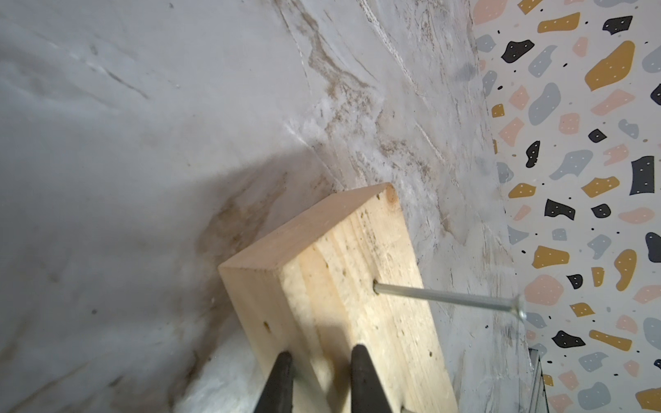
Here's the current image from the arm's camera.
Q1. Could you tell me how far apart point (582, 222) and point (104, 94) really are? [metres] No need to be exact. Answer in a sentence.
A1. In the real scene, point (582, 222) and point (104, 94) are separated by 0.64 metres, point to point.

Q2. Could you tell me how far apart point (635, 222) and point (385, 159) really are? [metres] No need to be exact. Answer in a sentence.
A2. In the real scene, point (635, 222) and point (385, 159) are separated by 0.50 metres, point to point.

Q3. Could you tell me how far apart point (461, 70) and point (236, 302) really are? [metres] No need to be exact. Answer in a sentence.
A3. In the real scene, point (461, 70) and point (236, 302) are separated by 0.40 metres, point to point.

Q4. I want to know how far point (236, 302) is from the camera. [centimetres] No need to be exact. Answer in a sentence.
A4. Point (236, 302) sits 10 centimetres from the camera.

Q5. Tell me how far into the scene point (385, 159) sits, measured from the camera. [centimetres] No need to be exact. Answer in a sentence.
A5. The z-distance from the camera to point (385, 159) is 20 centimetres.

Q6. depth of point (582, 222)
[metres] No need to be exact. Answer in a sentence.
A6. In camera coordinates, point (582, 222) has a depth of 0.49 metres.

